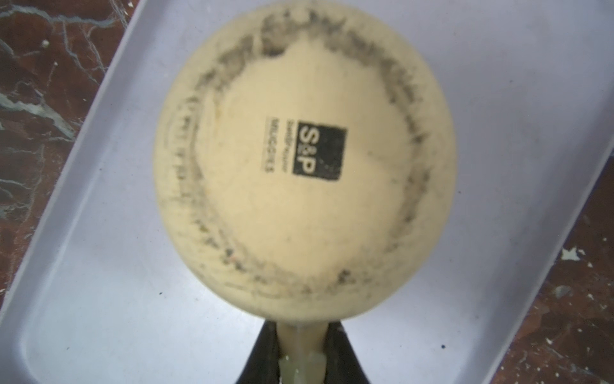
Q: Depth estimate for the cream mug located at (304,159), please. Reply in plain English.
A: I'd estimate 50 millimetres.
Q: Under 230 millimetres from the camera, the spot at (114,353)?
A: yep
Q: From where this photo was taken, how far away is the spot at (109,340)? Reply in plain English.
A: 137 millimetres.
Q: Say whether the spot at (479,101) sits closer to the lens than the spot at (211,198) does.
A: nope
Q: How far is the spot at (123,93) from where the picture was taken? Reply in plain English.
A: Roughly 129 millimetres.
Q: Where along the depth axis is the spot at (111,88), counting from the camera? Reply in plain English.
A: Roughly 123 millimetres.
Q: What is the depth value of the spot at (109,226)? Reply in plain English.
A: Approximately 135 millimetres.
